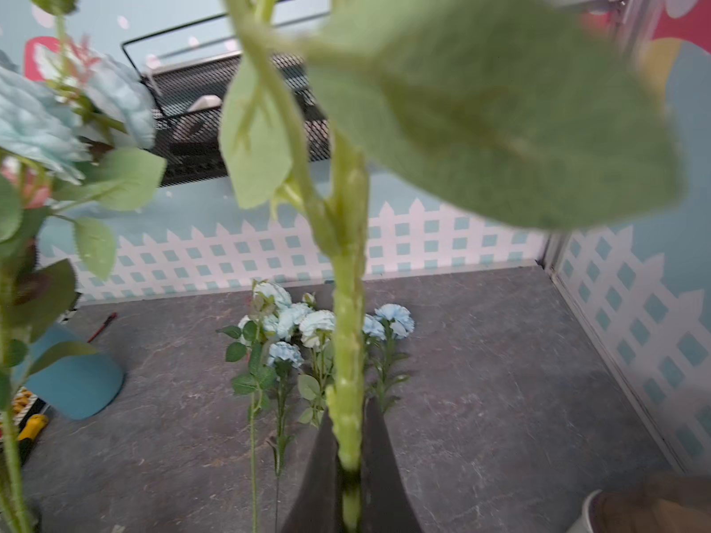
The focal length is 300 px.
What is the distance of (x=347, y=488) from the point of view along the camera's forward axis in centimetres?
7.5

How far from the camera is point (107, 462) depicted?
467mm

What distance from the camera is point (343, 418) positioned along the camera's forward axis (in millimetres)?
76

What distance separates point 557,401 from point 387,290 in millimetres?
331

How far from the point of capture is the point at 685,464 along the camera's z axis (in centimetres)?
39.9

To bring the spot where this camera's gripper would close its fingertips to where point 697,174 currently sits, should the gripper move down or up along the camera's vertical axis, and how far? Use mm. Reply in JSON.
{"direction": "up", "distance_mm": 147}

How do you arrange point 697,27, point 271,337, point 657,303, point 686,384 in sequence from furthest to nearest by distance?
point 271,337 > point 657,303 > point 686,384 > point 697,27

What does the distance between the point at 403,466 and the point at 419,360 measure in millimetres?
155

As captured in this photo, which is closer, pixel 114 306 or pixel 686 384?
pixel 686 384

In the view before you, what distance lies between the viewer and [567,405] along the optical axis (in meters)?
0.45

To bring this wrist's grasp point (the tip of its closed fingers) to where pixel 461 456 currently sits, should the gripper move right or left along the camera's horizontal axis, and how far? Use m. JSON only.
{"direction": "right", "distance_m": 0.146}

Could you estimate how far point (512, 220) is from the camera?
0.06 meters

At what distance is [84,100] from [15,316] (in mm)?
141

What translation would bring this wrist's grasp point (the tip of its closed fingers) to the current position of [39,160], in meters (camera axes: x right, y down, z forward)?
(-0.168, -0.102, 0.057)

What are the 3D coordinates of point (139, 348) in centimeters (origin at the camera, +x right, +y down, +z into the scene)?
(-46.2, 16.1, 62.3)

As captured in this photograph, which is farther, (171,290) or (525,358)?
(171,290)

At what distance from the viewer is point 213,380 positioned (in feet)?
1.80

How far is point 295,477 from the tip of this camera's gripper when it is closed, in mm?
406

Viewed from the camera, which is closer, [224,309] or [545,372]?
[545,372]

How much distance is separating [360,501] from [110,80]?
0.879 ft

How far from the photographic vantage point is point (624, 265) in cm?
47.3

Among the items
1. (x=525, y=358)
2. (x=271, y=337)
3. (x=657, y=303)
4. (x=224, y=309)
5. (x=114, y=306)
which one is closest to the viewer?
(x=657, y=303)

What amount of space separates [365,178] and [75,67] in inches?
9.27

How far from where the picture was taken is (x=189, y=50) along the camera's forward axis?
1.439 feet

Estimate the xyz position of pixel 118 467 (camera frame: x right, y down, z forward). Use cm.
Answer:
(-37.1, 29.3, 46.0)

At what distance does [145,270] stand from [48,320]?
1.906ft

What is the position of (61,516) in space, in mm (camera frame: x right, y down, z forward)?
(-424, 336, 423)
